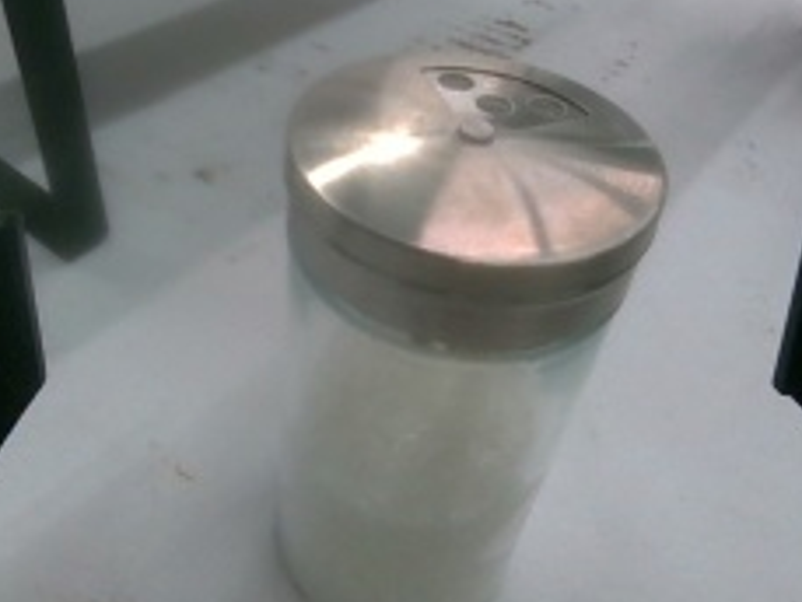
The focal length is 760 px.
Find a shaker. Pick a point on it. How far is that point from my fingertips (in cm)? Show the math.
Where the fingertips would meet: pixel (395, 261), depth ≈ 11.4 cm
Shaker: pixel (453, 344), depth ≈ 8.9 cm
Forward = object depth − fingertip depth = 8.9 − 11.4 = -2.5 cm
Right of the fingertips ≈ 0.5 cm
Down from the fingertips ≈ 0.8 cm
Total distance = √(forward² + right² + down²) = √((-2.5)² + 0.5² + 0.8²) = 2.7 cm
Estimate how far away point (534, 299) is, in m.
0.08
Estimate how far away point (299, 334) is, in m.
0.11
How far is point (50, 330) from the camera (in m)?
0.20
